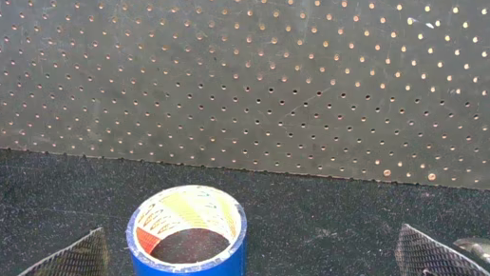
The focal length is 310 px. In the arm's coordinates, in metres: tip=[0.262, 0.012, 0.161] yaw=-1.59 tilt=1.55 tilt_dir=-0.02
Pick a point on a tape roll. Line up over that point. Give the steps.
Tape roll: pixel (188, 245)
Going straight down, the gripper lands: below the picture
Error right in the picture ≈ -0.055 m
Error up in the picture ≈ 0.122 m
Picture right, in the arm's axes = (cos(yaw), sin(yaw)) = (cos(-1.59), sin(-1.59)) = (-0.019, -1.000)
Picture up, in the arm's axes = (-sin(yaw), cos(yaw)) = (1.000, -0.019)
Move = error right × picture right + error up × picture up = -0.055 × (-0.019, -1.000) + 0.122 × (1.000, -0.019) = (0.123, 0.053) m
Goal = tip + move = (0.262, 0.012) + (0.123, 0.053) = (0.385, 0.065) m
Length of the move = √(0.123² + 0.053²) = 0.134 m
Lined up already (within 0.02 m)? 0.134 ≥ 0.02, so no
